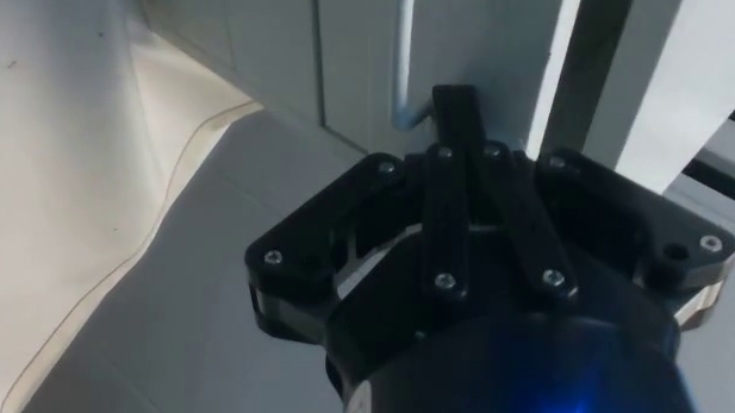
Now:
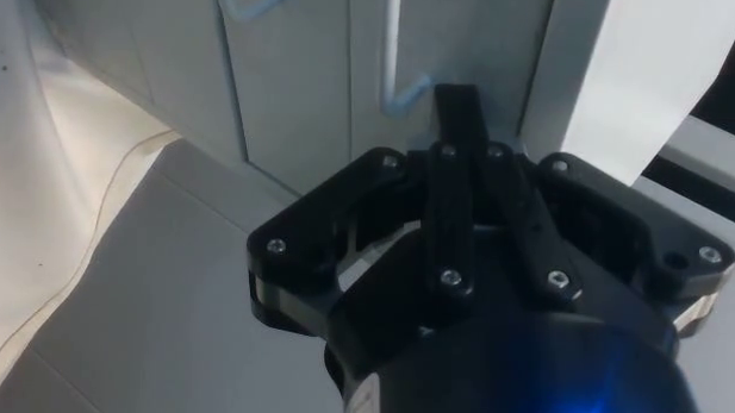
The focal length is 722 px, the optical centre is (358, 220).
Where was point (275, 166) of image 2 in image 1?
[352, 129]
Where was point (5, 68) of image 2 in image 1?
[101, 34]
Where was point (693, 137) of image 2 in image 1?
out of view
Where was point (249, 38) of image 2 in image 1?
[340, 1]
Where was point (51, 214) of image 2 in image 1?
[129, 180]
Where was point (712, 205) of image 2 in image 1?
out of view
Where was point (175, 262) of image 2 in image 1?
[221, 253]
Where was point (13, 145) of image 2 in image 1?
[101, 110]
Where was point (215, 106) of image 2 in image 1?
[297, 71]
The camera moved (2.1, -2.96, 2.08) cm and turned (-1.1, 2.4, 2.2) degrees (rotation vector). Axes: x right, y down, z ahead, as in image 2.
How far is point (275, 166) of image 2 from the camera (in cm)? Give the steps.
In image 1: (352, 129)
Lens distortion: small
Without the rotation = (352, 129) rotated by (1.1, -2.4, -2.2) degrees = (318, 116)
Disparity in y = 116 - 166 = -50 px
Pixels from centre = 116 - 220 = -104 px
Depth = (focal length * move down - pixels from centre * move ahead) / disparity = (722 * (-2.96) - (-104) * 2.08) / (-50) = (-2137.12 - (-216.32)) / (-50) = -1920.8 / (-50) = 38.4 cm
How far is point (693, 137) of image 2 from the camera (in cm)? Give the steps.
In image 1: out of view, so can't triangulate
Depth by eye: about 153.7 cm
